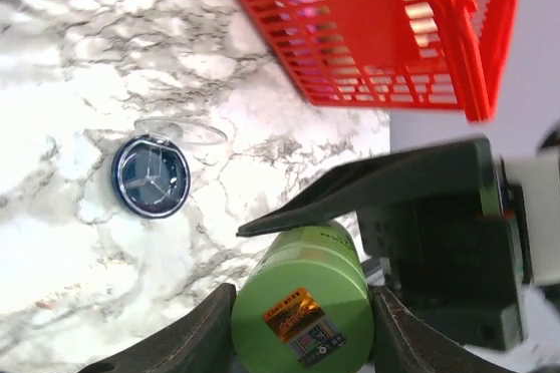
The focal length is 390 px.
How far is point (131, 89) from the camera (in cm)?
33.9
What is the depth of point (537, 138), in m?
0.690
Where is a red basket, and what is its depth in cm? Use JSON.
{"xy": [391, 45], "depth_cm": 39.2}
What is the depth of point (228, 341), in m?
0.121
